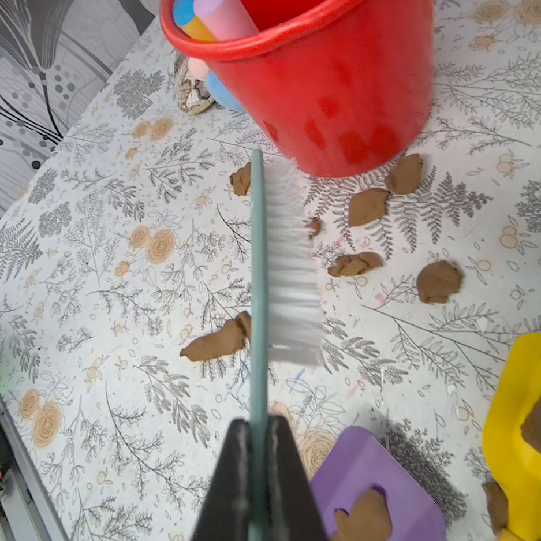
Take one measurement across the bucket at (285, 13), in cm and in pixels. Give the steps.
Real size: about 19.8 cm
Opposite edges: (161, 2), (431, 27)
Apparent size = sqrt((431 - 161)^2 + (27 - 2)^2) = 271 px
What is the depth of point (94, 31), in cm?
70.7
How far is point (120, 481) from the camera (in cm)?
33.5
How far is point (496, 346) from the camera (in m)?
0.259
